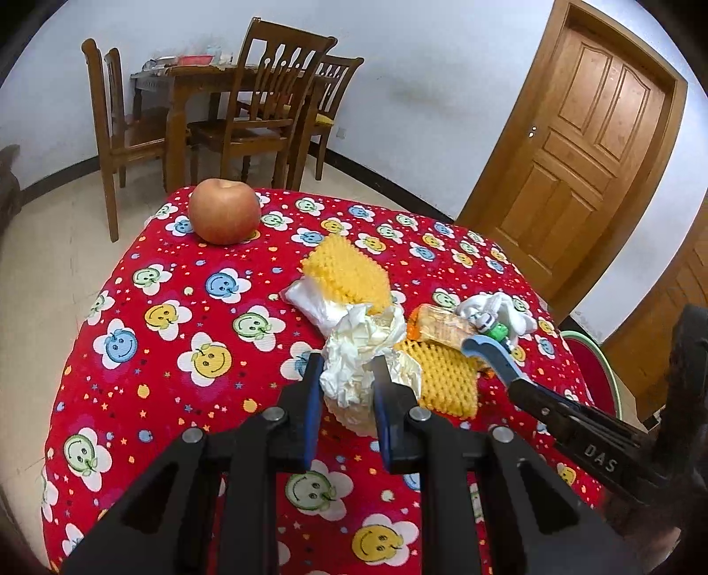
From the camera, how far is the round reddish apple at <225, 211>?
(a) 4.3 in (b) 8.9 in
(b)

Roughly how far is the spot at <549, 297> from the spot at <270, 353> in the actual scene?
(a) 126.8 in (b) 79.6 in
(b)

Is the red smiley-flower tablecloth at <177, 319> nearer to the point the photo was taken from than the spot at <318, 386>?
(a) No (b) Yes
(a)

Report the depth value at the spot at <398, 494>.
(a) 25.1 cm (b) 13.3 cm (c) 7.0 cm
(b)

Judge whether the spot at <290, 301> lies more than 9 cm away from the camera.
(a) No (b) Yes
(b)

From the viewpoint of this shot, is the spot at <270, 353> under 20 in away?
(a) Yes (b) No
(a)

